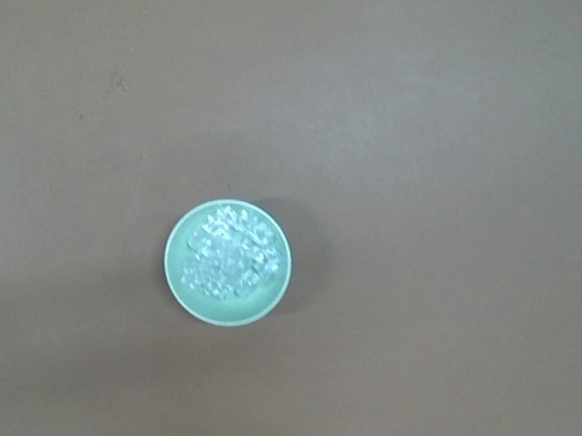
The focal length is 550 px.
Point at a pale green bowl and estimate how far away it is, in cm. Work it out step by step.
Position in the image: (238, 310)
Opposite edges: (164, 263), (291, 263)
Apparent span = 291 - 164 = 127 px
True span ≈ 13.5 cm
Depth = focal length × true span / apparent span = 550 × 13.5 / 127 = 58.5 cm
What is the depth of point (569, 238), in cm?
60.8
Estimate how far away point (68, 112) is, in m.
0.616
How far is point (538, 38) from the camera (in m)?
0.578
